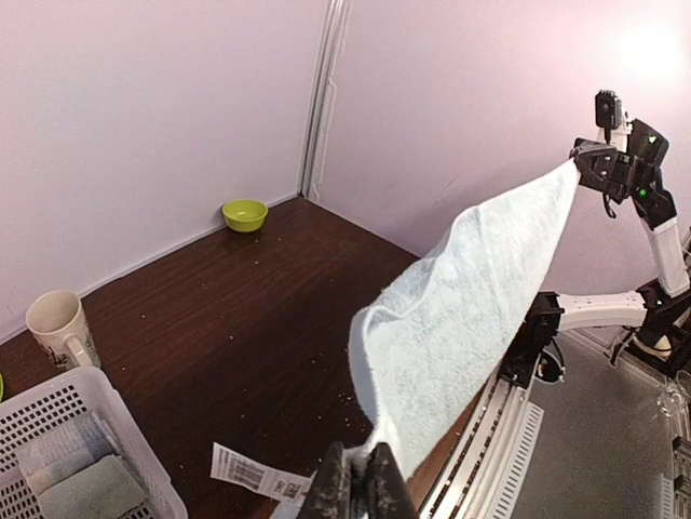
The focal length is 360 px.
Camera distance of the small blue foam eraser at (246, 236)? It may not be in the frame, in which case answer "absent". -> absent
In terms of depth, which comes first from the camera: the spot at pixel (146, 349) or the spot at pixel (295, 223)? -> the spot at pixel (146, 349)
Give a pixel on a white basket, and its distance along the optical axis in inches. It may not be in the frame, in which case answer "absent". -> (135, 450), 12.6 inches
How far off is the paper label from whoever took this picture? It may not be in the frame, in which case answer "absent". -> 16.9 inches
